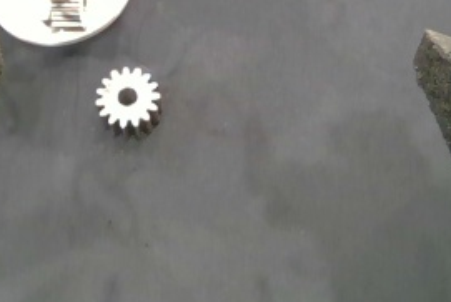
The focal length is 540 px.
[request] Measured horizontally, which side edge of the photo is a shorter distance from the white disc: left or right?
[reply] left
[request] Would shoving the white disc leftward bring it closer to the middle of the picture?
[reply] no
